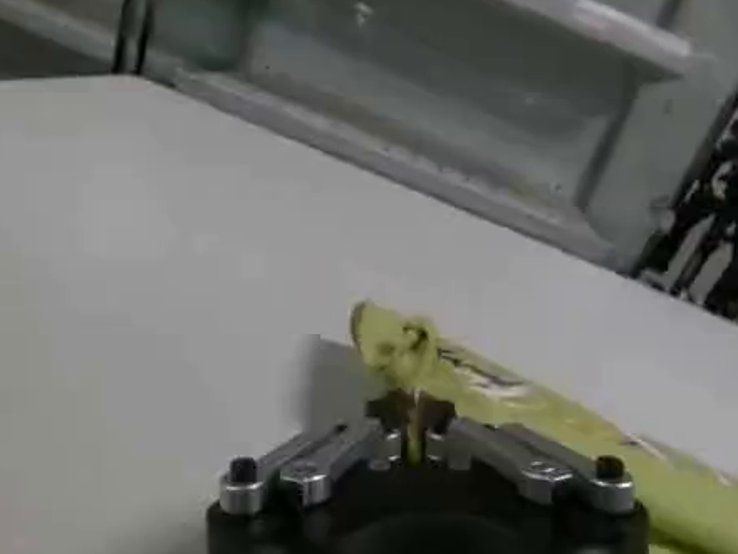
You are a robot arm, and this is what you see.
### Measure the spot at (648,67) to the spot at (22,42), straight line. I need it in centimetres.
approx 152.1 centimetres

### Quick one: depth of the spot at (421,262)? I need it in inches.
Looks like 17.0 inches.

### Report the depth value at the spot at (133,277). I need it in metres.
Looks like 0.271 metres.

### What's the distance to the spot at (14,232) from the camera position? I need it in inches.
Maybe 10.6 inches.

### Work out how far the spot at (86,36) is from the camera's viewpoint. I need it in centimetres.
Somewhere near 101.5 centimetres.

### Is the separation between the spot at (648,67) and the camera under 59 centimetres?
no

